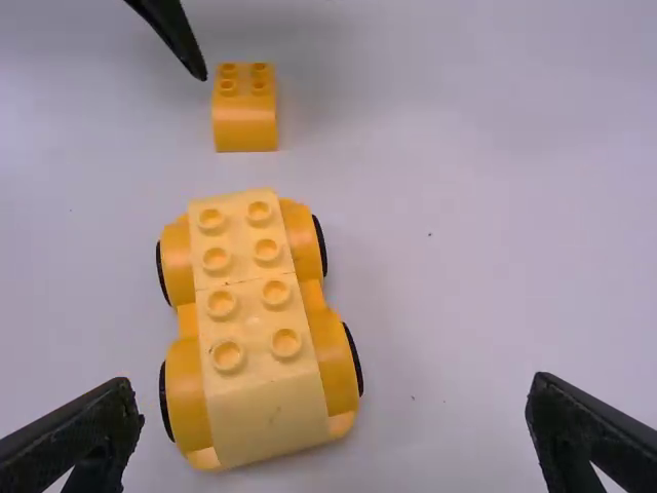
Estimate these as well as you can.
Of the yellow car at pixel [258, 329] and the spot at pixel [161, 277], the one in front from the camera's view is the yellow car at pixel [258, 329].
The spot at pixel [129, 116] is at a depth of 0.22 m.
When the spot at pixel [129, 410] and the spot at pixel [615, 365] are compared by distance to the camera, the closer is the spot at pixel [129, 410].
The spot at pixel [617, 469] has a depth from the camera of 0.07 m.
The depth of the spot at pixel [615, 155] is 0.23 m.
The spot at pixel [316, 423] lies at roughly 0.11 m from the camera.
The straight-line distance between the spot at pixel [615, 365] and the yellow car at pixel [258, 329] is 0.14 m.
